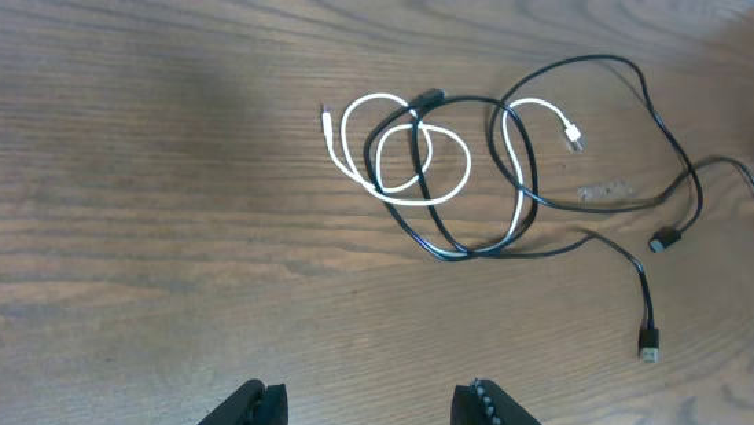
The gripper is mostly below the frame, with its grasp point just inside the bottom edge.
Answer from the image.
- what's the side-to-side gap from the fingers to the black plug at x=650, y=339
Options: 278 millimetres to the right | 278 millimetres to the left
- 278 millimetres to the right
- From where this photo was taken, how far away is the black plug at x=650, y=339?
Options: 168 millimetres | 272 millimetres | 716 millimetres | 442 millimetres
- 442 millimetres
